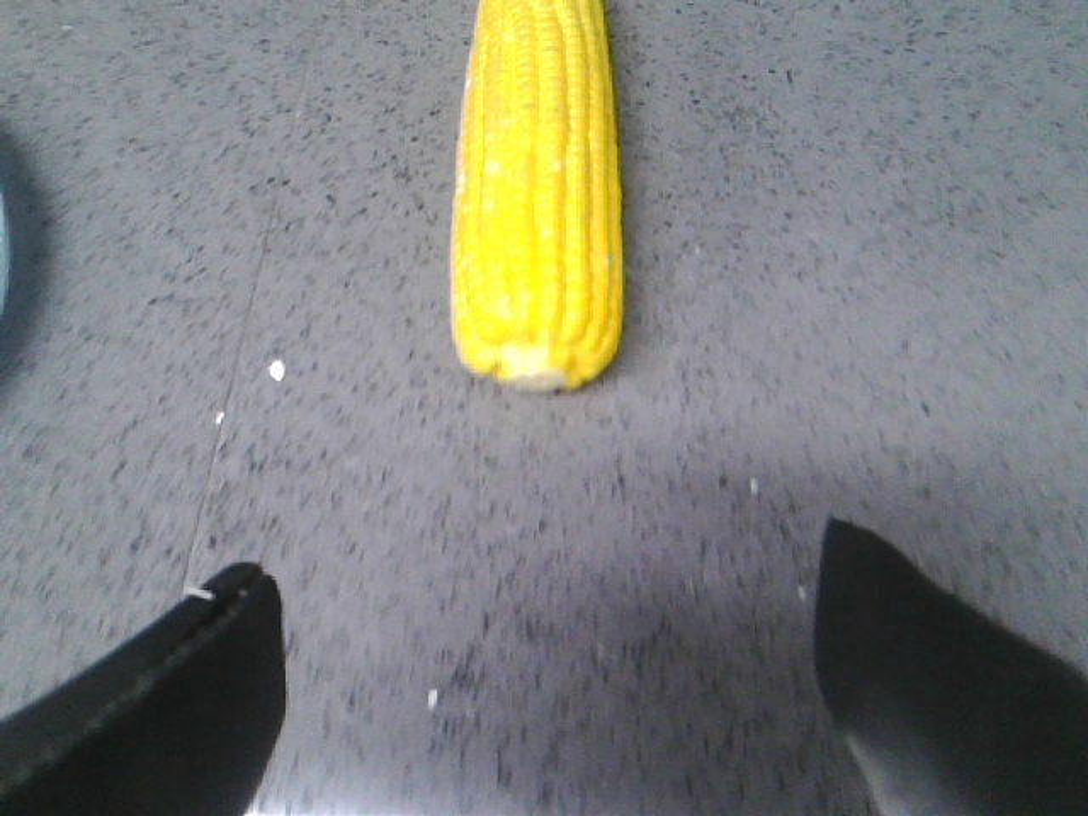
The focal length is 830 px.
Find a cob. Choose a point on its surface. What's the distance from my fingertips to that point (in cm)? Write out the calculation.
Where the fingertips would meet: at (560, 618), depth ≈ 11.7 cm
Cob: at (538, 247), depth ≈ 23.2 cm
Ahead = object depth - fingertip depth = 23.2 - 11.7 = 11.5 cm
Right of the fingertips ≈ -0.3 cm
Down from the fingertips ≈ -7.1 cm
Straight-line distance = √(ahead² + right² + down²) = √(11.5² + (-0.3)² + (-7.1)²) = 13.5 cm
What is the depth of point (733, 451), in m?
0.256
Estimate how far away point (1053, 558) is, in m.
0.244
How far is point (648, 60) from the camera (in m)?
0.312
